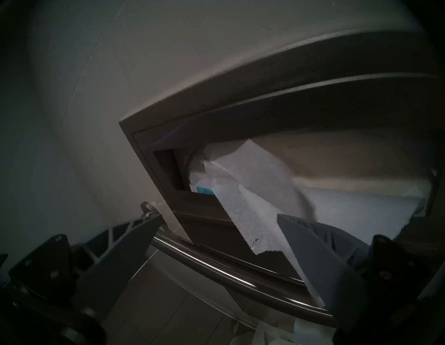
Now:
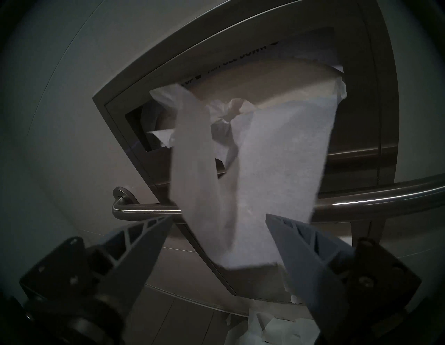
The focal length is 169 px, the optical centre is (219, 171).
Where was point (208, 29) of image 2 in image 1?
[268, 83]
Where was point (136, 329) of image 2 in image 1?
[147, 315]
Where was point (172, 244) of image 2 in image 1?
hidden
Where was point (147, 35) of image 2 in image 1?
[179, 69]
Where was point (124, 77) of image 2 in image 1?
[152, 114]
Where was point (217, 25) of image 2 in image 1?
[283, 80]
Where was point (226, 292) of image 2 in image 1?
[238, 308]
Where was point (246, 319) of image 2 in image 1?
[253, 331]
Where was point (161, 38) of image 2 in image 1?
[198, 78]
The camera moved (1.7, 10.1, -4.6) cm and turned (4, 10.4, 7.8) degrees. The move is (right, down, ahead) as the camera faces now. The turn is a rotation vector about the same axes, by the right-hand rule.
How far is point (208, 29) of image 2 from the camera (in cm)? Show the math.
Match in image 1: (268, 83)
Lens distortion: too large to triangulate
Depth by eye ≈ 16.9 cm
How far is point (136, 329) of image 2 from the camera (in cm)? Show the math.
Match in image 1: (147, 315)
Lens distortion: too large to triangulate
Depth by eye ≈ 86.7 cm
